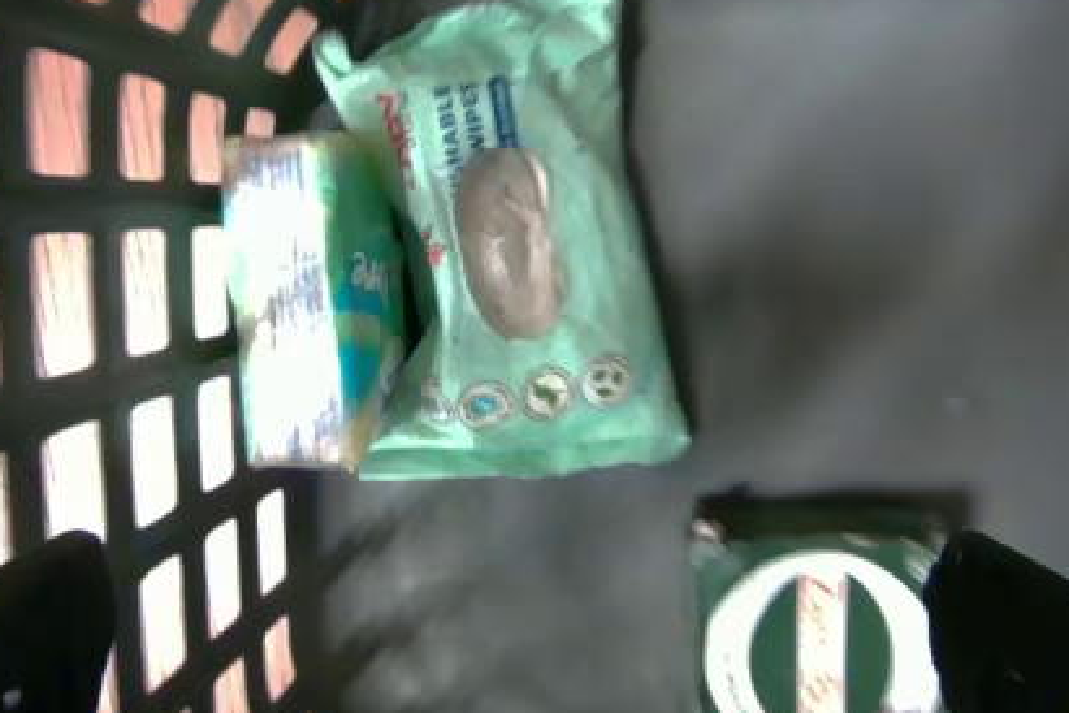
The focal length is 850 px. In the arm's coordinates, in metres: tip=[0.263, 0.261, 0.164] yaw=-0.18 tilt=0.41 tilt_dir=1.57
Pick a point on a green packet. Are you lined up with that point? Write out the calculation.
Green packet: pixel (531, 396)
Spot straight below the gripper: (541, 400)
Gap right in the image ≈ -0.002 m
Gap up in the image ≈ 0.001 m
Image right, in the arm's axes = (cos(yaw), sin(yaw)) = (cos(-0.18), sin(-0.18)) = (0.984, -0.179)
Image up, in the arm's axes = (-sin(yaw), cos(yaw)) = (0.179, 0.984)
Move = gap right × image right + gap up × image up = -0.002 × (0.984, -0.179) + 0.001 × (0.179, 0.984) = (-0.002, 0.001) m
New position = tip + move = (0.263, 0.261) + (-0.002, 0.001) = (0.261, 0.262) m
Length of the move = √((-0.002)² + 0.001²) = 0.002 m
Lined up (within 0.02 m)? 0.002 < 0.02, so yes
